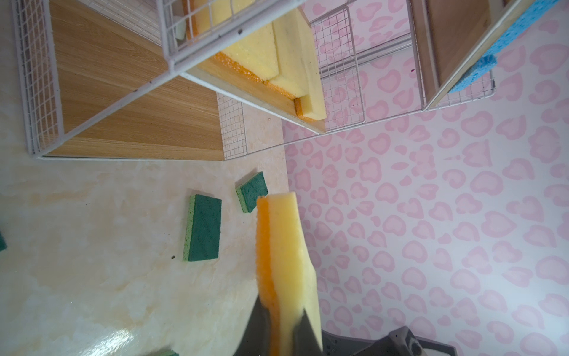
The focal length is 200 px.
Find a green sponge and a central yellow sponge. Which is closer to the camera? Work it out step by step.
Green sponge: pixel (204, 215), depth ≈ 39.4 cm
Central yellow sponge: pixel (285, 270), depth ≈ 7.7 cm
Comparison: 7.7 < 39.4
Closer: central yellow sponge
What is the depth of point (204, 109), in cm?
43.4
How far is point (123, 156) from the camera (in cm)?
28.7
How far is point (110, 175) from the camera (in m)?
0.281
